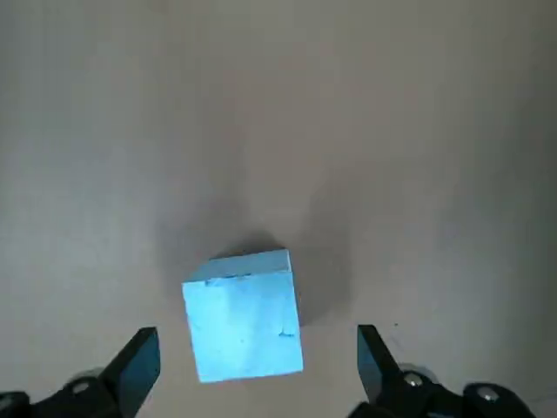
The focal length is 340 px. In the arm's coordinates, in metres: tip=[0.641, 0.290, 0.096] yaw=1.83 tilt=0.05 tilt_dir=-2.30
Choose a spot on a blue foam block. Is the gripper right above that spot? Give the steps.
Blue foam block: at (244, 315)
Where the gripper would land: (266, 303)
Error right in the picture ≈ -0.012 m
Error up in the picture ≈ -0.007 m
Picture right, in the arm's axes = (cos(yaw), sin(yaw)) = (cos(1.83), sin(1.83)) = (-0.256, 0.967)
Picture up, in the arm's axes = (-sin(yaw), cos(yaw)) = (-0.967, -0.256)
Move = error right × picture right + error up × picture up = -0.012 × (-0.256, 0.967) + (-0.007) × (-0.967, -0.256) = (0.010, -0.010) m
New position = tip + move = (0.641, 0.290) + (0.010, -0.010) = (0.651, 0.280) m
Length of the move = √(0.010² + (-0.010)²) = 0.014 m
Lined up (within 0.02 m)? 0.014 < 0.02, so yes
